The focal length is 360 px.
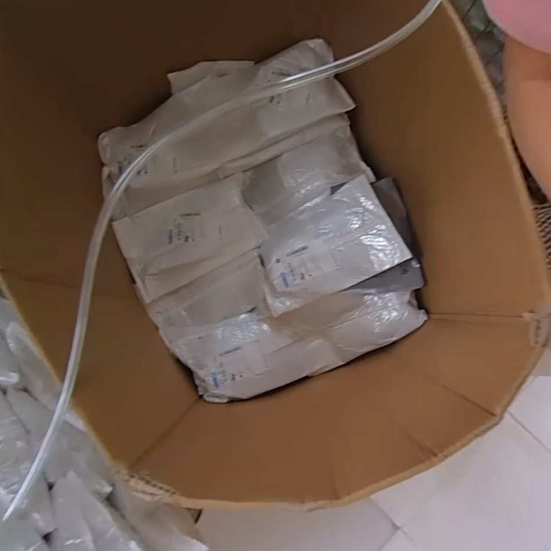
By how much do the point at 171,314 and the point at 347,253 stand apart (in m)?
0.428

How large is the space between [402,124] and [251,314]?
0.524 meters

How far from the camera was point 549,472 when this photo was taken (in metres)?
1.272

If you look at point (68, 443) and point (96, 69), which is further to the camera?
point (96, 69)

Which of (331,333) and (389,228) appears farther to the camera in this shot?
(331,333)

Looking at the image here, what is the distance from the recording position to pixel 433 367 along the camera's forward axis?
600mm

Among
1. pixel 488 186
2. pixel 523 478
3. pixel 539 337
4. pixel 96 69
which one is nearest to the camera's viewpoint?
pixel 539 337

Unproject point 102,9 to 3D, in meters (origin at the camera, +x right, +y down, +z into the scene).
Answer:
(-0.297, -0.455, 0.612)

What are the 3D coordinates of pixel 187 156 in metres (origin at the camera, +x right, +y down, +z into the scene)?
(-0.197, -0.266, 0.799)

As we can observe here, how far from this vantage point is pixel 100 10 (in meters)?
0.612

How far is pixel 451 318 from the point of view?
676mm

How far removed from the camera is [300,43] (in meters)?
0.744

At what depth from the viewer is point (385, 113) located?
0.733 meters

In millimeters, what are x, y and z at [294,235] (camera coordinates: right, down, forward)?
(43, -89, 796)

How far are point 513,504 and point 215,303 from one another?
1246 millimetres

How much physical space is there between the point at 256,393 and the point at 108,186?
1.834 ft

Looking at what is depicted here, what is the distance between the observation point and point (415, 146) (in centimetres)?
75.9

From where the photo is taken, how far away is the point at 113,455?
0.413 m

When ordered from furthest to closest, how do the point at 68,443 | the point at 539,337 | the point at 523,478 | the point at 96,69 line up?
the point at 523,478, the point at 96,69, the point at 68,443, the point at 539,337

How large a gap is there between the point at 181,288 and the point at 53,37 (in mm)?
521

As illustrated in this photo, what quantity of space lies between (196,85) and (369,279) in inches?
22.87

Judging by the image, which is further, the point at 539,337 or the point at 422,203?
the point at 422,203

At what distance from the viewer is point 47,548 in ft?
1.303
